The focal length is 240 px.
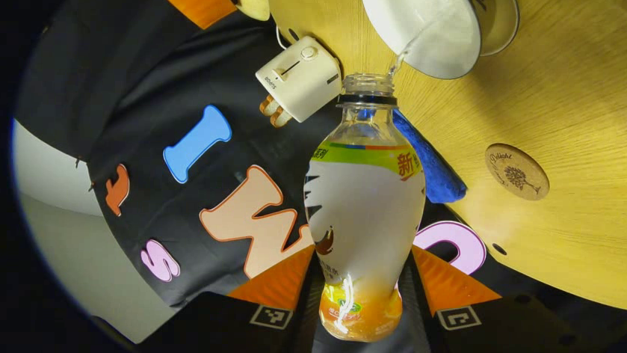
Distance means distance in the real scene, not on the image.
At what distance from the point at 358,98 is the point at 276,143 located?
599mm

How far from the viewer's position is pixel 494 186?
316 mm

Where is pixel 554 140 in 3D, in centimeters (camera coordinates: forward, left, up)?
(13.8, -22.6, 3.3)

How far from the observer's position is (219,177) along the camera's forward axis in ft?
2.263

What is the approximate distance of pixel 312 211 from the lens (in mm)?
104

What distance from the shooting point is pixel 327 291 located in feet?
0.392

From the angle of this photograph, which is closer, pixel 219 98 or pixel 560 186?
pixel 560 186

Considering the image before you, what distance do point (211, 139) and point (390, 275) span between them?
0.730 meters

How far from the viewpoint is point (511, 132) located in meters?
0.190

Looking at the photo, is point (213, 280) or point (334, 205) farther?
point (213, 280)

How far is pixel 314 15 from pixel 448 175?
45.4 centimetres

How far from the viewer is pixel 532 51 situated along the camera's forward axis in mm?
96

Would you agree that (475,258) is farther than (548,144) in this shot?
Yes

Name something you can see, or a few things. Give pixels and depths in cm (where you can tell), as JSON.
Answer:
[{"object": "water bottle", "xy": [365, 206]}, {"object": "round wooden coaster", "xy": [517, 171], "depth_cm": 23.0}, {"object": "white teacup", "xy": [421, 16]}]

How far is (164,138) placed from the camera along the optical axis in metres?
0.707

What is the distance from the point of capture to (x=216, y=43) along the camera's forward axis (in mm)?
602

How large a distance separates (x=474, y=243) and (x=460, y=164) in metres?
0.298

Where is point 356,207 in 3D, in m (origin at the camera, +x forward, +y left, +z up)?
(0.093, -0.017, -0.014)
